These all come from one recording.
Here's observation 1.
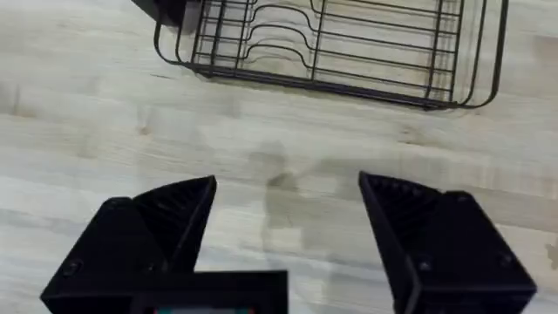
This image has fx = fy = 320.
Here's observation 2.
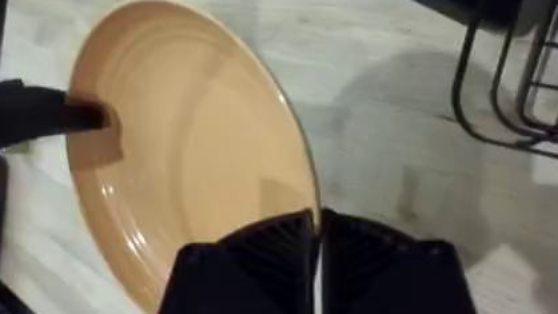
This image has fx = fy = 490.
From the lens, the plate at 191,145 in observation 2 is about 23.4 cm away.
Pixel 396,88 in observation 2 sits 40.5 cm from the camera.
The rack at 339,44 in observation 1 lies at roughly 46.7 cm from the camera.
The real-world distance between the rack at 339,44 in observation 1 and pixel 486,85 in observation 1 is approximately 21.8 cm.
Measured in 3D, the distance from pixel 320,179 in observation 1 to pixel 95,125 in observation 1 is 34.0 cm.
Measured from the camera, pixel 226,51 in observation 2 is 21.1 cm away.
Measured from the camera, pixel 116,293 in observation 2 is 64.7 cm away.
